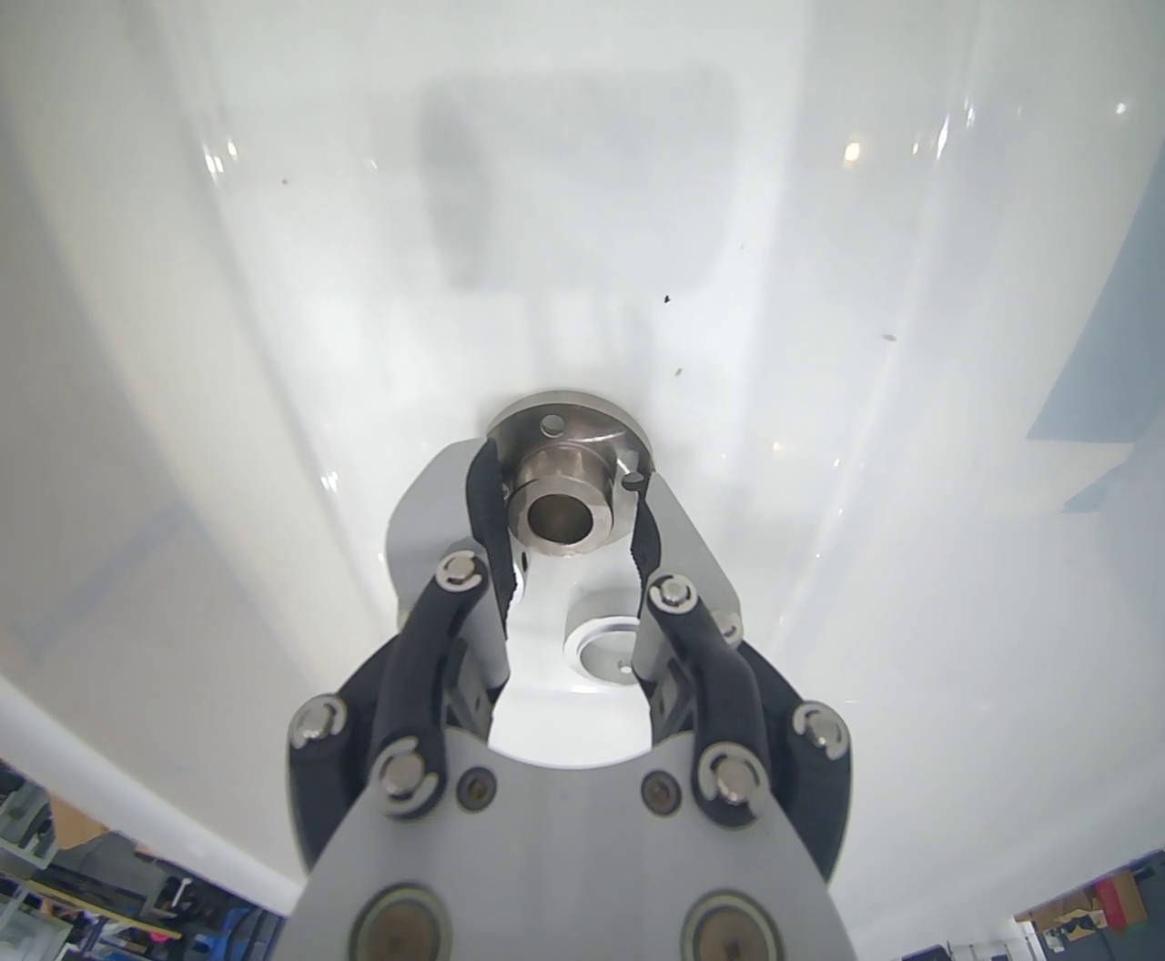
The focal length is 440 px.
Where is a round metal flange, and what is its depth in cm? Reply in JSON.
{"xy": [568, 449], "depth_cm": 12.1}
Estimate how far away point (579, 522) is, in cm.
12.3
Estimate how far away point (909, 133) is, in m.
0.084
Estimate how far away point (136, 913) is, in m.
2.280
